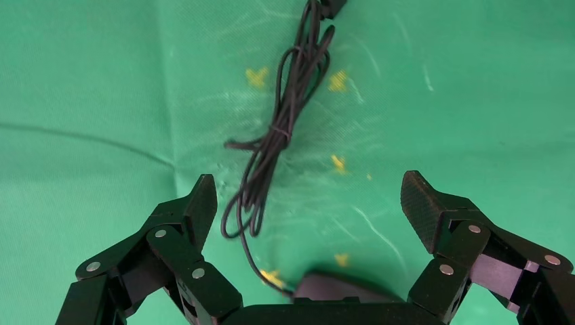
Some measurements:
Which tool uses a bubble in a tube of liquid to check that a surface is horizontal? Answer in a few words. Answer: A spirit level
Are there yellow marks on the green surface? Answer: Yes, there are several yellow marks on the green surface.
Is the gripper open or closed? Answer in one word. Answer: Open
For my depth test, please say which of the spot at (345,287) and the surface at (453,242) is the farther object. Answer: the spot at (345,287)
Determine the distance from the spot at (345,287) to the surface at (467,188). Answer in inches. Answer: 5.3 inches
The surface at (213,128) is how far from the camera (inches)? Answer: 7.7 inches
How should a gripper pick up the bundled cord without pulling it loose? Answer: Grip it gently around the middle of the bundle, where the strands are held together.
